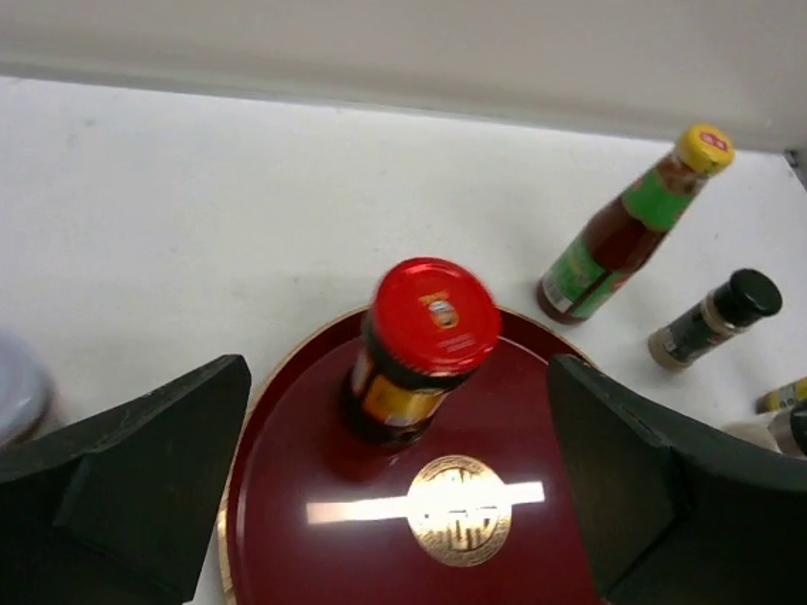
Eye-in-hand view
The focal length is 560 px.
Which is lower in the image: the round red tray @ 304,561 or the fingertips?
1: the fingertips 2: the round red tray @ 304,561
2
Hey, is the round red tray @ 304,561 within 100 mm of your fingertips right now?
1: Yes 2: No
2
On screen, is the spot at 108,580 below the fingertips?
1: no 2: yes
2
